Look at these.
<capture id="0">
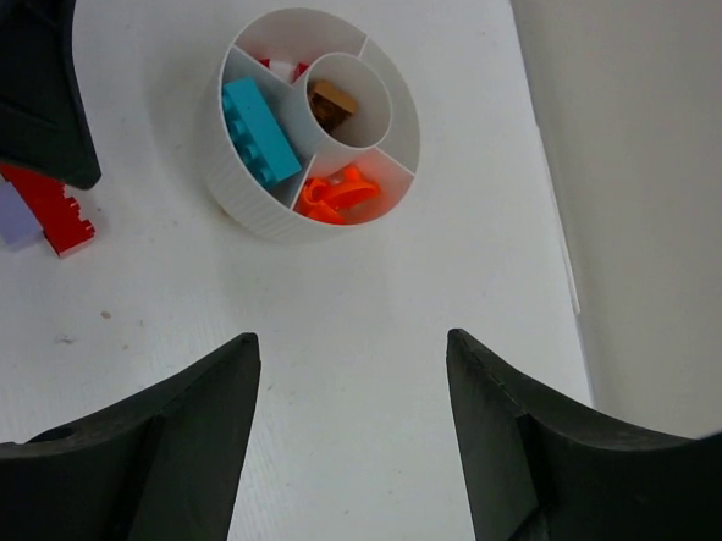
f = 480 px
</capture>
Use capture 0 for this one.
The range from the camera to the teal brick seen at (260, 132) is 11.5 inches.
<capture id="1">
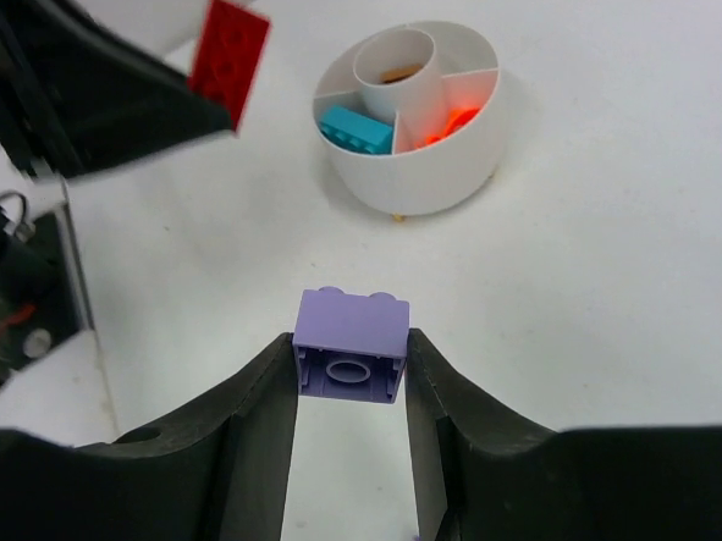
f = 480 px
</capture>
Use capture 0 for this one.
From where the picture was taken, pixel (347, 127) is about 13.5 inches away.
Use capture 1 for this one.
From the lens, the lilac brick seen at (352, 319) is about 5.5 inches away.
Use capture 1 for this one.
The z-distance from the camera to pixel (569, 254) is 14.2 inches.
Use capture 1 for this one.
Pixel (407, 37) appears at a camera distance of 14.4 inches.
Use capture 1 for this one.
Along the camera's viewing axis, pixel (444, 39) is 15.9 inches out.
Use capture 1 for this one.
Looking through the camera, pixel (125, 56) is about 9.1 inches away.
